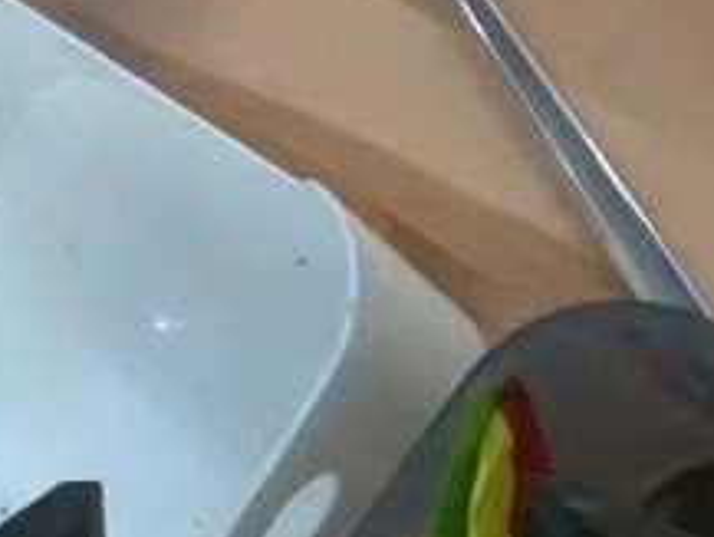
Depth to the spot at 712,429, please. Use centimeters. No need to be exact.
That's 13 cm.
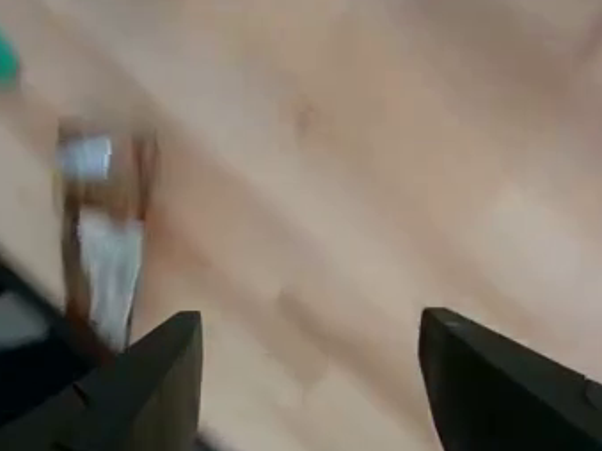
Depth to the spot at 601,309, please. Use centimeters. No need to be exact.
That's 27 cm.
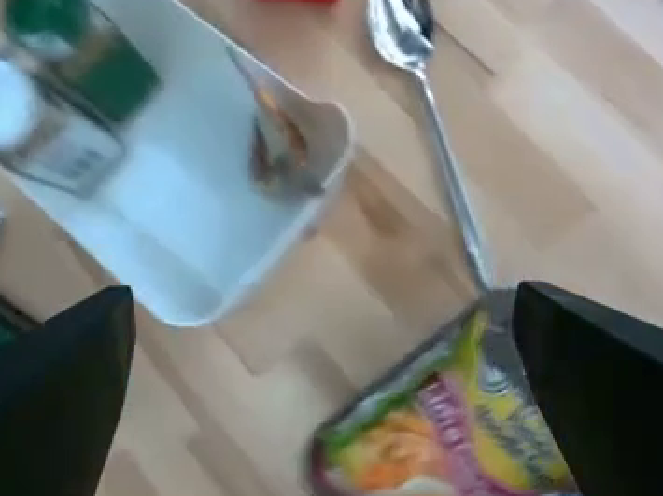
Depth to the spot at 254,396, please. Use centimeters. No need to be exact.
That's 36 cm.
